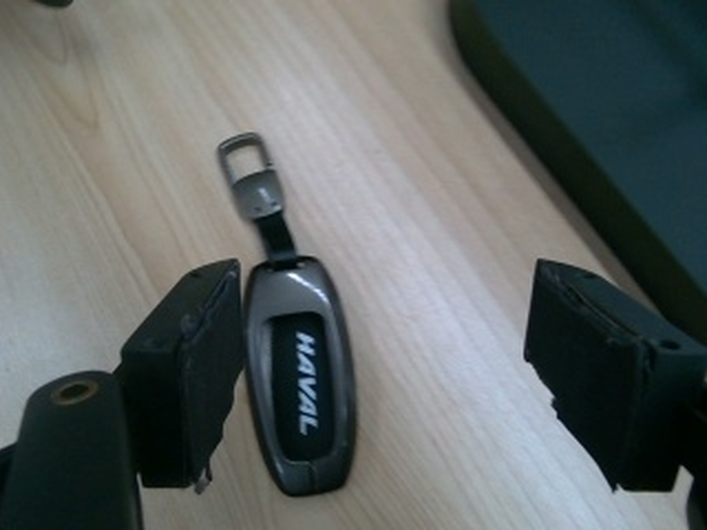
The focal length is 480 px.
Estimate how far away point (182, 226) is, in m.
0.21
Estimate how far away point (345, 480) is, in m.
0.18
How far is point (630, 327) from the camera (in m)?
0.07
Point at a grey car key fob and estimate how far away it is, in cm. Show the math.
Position in the image: (301, 372)
Endpoints: (274, 173), (314, 493)
Apparent span = sqrt((314 - 274)**2 + (493 - 173)**2) = 322 px
Physical span ~ 12.8 cm
Distance from the camera = focal length * physical span / apparent span = 480 * 12.8 / 322 = 19.1 cm
